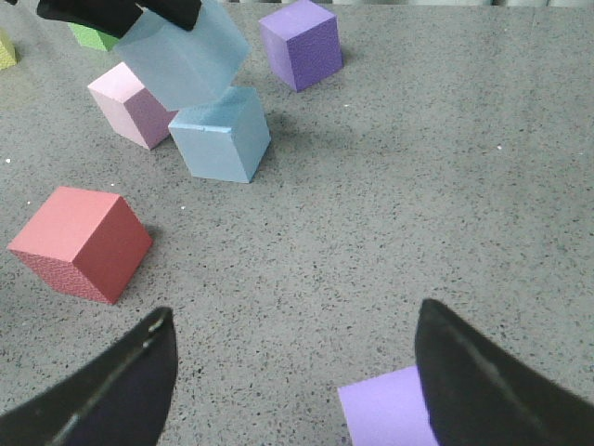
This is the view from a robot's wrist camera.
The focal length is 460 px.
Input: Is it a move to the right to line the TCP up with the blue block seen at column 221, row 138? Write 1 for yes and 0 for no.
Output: 0
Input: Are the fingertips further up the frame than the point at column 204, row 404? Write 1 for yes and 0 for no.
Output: 1
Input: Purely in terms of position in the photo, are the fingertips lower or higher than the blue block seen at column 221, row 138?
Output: lower
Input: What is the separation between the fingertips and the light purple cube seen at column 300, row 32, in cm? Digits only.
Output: 39.0
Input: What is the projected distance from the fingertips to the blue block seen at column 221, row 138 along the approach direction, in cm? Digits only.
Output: 27.3
